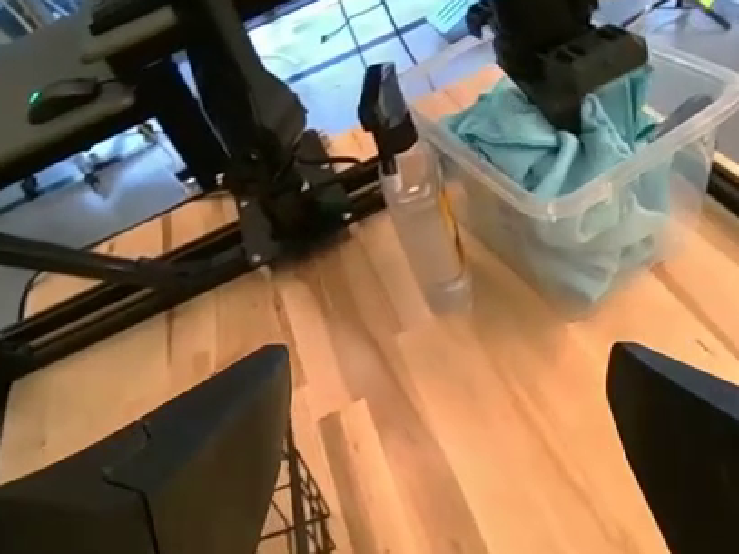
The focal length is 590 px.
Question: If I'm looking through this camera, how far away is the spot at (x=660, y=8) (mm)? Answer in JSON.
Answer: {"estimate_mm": 2350}

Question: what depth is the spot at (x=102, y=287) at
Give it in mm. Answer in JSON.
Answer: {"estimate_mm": 697}

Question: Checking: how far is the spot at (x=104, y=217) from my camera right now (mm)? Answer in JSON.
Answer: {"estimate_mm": 2596}

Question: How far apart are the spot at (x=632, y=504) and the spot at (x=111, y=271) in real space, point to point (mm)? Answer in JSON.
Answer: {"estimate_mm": 524}

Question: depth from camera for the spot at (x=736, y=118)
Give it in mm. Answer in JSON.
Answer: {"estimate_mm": 1787}

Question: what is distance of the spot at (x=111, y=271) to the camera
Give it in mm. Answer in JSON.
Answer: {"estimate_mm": 621}

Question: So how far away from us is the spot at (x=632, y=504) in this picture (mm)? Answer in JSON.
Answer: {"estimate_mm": 378}

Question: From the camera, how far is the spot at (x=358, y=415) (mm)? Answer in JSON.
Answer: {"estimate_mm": 493}

